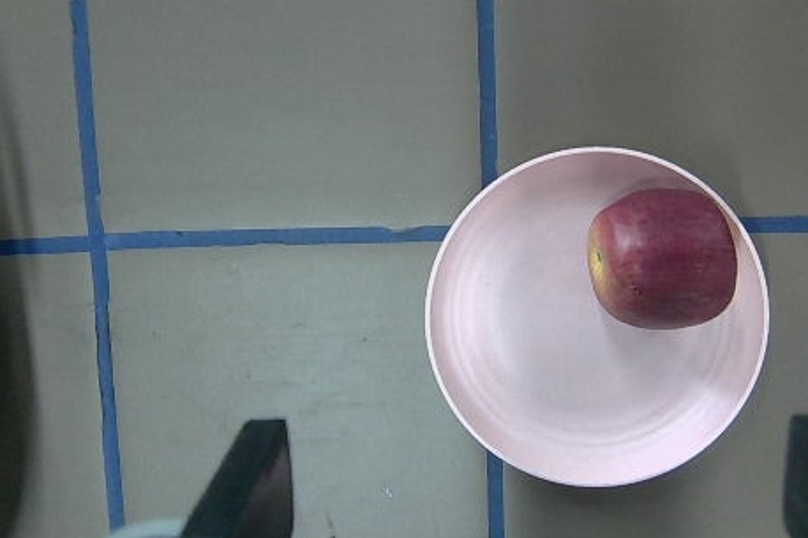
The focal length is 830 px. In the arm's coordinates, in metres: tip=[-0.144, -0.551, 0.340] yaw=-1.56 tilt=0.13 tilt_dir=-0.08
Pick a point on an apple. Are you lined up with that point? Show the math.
Apple: pixel (660, 244)
Going straight down, the gripper lands at: (503, 261)
Gap right in the picture: about 0.078 m
Gap up in the picture: about 0.015 m
Picture right, in the arm's axes = (cos(yaw), sin(yaw)) = (cos(-1.56), sin(-1.56)) = (0.011, -1.000)
Picture up, in the arm's axes = (-sin(yaw), cos(yaw)) = (1.000, 0.011)
Move = gap right * picture right + gap up * picture up = 0.078 * (0.011, -1.000) + 0.015 * (1.000, 0.011) = (0.016, -0.078) m
Target = tip + move = (-0.144, -0.551) + (0.016, -0.078) = (-0.128, -0.629) m
Length of the move = sqrt(0.016^2 + (-0.078)^2) = 0.080 m
Lined up (within 0.02 m)? 0.080 >= 0.02, so no
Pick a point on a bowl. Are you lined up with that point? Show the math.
Bowl: pixel (581, 397)
Going straight down, the gripper lands at: (503, 261)
Gap right in the picture: about 0.046 m
Gap up in the picture: about -0.085 m
Picture right, in the arm's axes = (cos(yaw), sin(yaw)) = (cos(-1.56), sin(-1.56)) = (0.011, -1.000)
Picture up, in the arm's axes = (-sin(yaw), cos(yaw)) = (1.000, 0.011)
Move = gap right * picture right + gap up * picture up = 0.046 * (0.011, -1.000) + (-0.085) * (1.000, 0.011) = (-0.084, -0.047) m
Target = tip + move = (-0.144, -0.551) + (-0.084, -0.047) = (-0.228, -0.598) m
Length of the move = sqrt((-0.084)^2 + (-0.047)^2) = 0.096 m
Lined up (within 0.02 m)? 0.096 >= 0.02, so no
